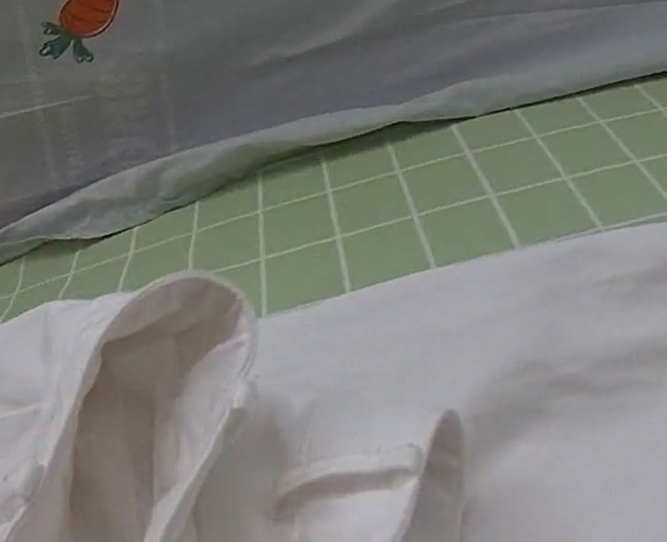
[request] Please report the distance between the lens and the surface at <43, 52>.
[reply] Maybe 403 mm.
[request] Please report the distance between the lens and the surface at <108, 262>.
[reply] Maybe 408 mm.
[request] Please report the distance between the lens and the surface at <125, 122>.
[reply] Maybe 436 mm.
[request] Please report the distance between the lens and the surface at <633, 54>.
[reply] Maybe 416 mm.
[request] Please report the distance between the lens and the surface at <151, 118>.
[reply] Maybe 438 mm.
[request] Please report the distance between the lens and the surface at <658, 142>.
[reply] Maybe 359 mm.
